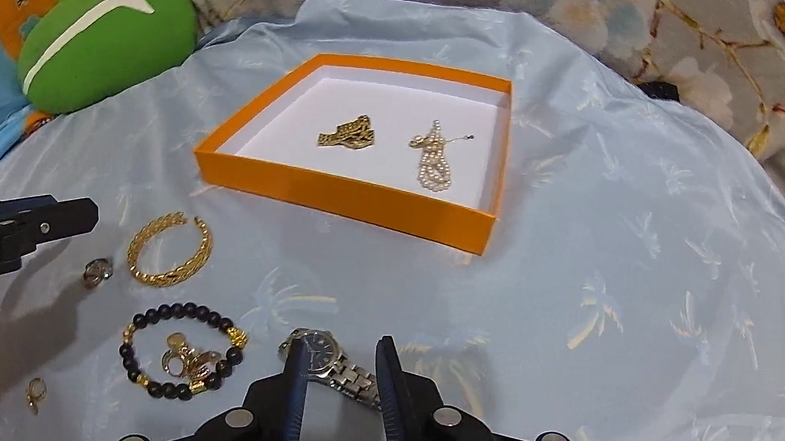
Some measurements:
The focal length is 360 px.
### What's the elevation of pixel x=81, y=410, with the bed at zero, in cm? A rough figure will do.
About 0 centimeters.

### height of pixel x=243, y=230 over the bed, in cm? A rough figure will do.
About 0 centimeters.

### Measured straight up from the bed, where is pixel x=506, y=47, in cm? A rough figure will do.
About 5 centimeters.

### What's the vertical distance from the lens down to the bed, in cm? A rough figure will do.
About 15 centimeters.

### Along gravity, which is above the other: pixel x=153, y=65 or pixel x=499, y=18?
Pixel x=499, y=18.

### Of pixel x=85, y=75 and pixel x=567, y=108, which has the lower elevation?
Pixel x=567, y=108.

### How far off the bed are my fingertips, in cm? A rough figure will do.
About 3 centimeters.

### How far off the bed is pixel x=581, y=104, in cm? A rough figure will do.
About 3 centimeters.

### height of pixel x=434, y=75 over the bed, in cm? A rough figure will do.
About 2 centimeters.

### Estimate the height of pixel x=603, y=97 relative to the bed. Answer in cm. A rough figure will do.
About 4 centimeters.

